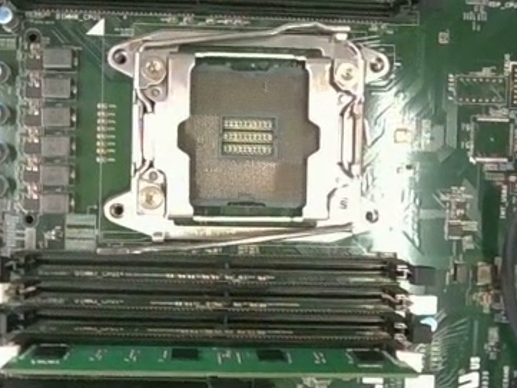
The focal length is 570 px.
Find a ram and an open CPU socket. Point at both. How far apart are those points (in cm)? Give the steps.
Ram: pixel (205, 355), depth ≈ 19.4 cm
Open CPU socket: pixel (247, 143), depth ≈ 20.7 cm
Difference across the image ≈ 7.6 cm
Depth difference = 20.7 − 19.4 = 1.3 cm
Straight-line distance = √(difference across the image² + depth difference²) = √(7.6² + 1.3²) = 7.7 cm
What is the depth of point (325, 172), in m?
0.20
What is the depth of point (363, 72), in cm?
20.4
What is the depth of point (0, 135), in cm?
20.5
